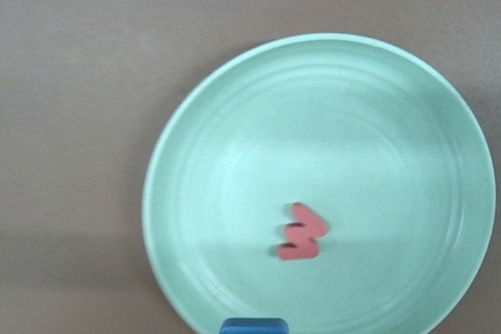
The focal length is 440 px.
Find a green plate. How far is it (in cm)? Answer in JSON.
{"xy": [335, 124], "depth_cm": 25.6}
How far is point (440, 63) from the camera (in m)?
0.256
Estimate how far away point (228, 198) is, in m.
0.264
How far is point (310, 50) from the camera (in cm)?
23.1
